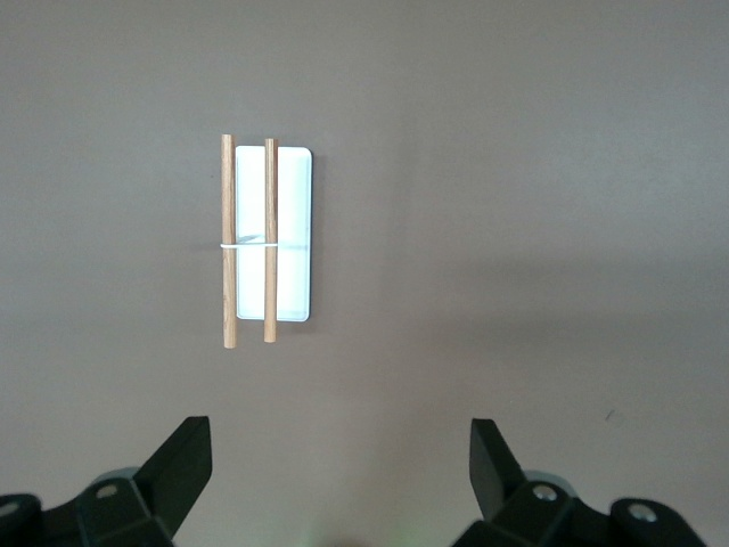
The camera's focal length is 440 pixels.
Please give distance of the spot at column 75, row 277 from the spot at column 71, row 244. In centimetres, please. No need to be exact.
5

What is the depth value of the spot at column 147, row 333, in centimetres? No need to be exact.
65

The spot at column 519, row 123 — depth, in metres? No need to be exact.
0.59

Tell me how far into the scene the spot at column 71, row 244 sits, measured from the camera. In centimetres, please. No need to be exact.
63

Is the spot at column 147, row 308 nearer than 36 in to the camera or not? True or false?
true

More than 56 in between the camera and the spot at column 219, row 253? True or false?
false

